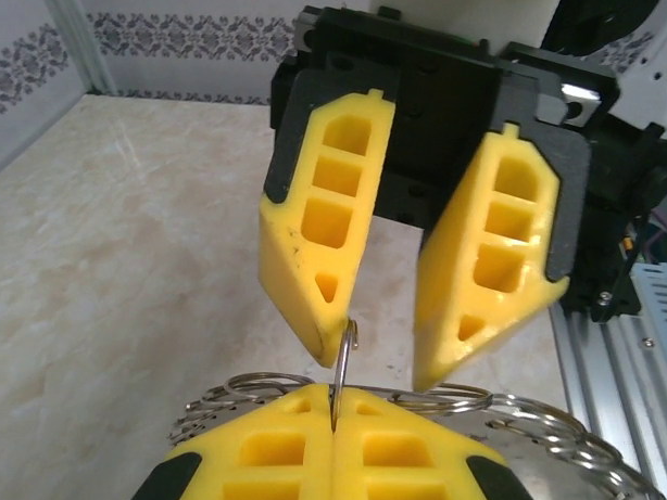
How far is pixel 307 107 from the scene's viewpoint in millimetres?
106

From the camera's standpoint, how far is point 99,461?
0.33m

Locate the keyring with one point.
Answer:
(342, 364)

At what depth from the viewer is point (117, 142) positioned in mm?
628

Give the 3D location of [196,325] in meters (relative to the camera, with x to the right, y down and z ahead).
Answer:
(-0.132, 0.073, 0.408)

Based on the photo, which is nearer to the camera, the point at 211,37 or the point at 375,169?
the point at 375,169

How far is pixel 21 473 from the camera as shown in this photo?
321 mm

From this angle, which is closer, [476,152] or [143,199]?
[476,152]

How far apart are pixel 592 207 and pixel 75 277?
0.53 m

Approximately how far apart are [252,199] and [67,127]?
36.5cm

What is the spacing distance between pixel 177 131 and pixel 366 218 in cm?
62.3

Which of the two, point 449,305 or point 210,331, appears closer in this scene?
point 449,305

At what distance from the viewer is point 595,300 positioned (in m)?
0.40

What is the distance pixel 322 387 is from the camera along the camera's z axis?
0.09 meters

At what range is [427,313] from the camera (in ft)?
0.36

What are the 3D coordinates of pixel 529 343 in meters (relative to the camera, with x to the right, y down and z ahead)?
(0.178, 0.085, 0.387)

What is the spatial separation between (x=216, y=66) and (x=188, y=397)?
0.59m

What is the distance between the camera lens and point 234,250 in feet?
1.56
